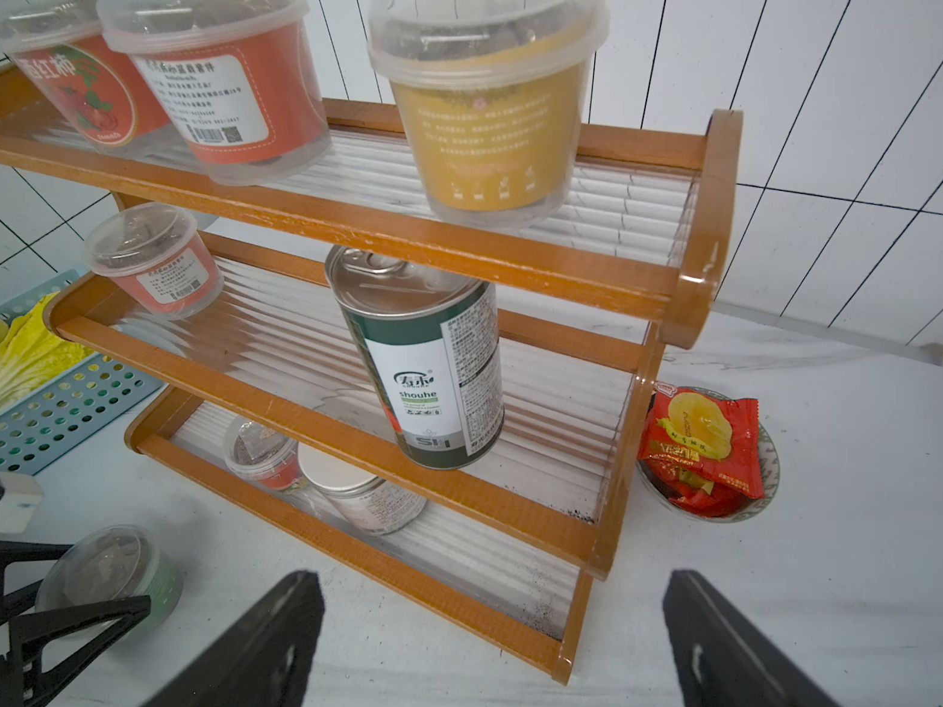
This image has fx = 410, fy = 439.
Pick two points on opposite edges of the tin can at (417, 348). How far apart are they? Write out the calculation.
True span ≈ 6.6 cm
Edge pixels: (368, 370), (496, 315)
Span in pixels = sqrt((496 - 368)^2 + (370 - 315)^2) = 139 px
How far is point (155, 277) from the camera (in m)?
0.329
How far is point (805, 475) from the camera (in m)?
0.385
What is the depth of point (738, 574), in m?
0.342
